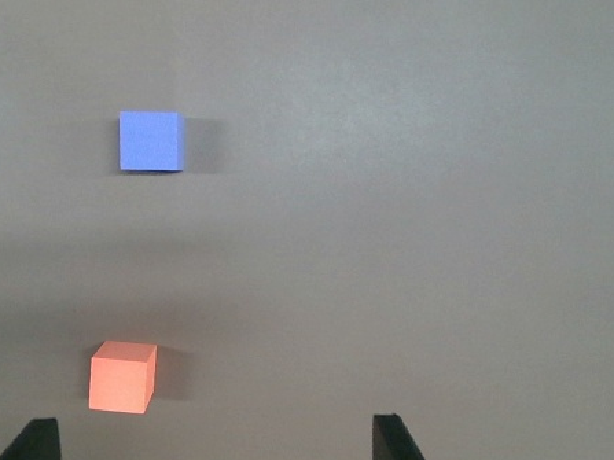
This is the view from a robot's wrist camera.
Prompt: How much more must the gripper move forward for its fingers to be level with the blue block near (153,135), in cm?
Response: About 39 centimetres.

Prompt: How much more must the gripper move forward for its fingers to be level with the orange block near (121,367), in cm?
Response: About 40 centimetres.

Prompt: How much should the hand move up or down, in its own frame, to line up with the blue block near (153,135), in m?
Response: 0.11 metres up.

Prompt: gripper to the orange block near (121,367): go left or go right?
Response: Left.

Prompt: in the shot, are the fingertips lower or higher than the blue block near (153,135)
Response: Lower.

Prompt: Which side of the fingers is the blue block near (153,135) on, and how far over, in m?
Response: 0.09 metres left.

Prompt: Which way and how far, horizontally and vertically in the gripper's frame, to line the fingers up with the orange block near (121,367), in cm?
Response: 13 centimetres left, 13 centimetres down.

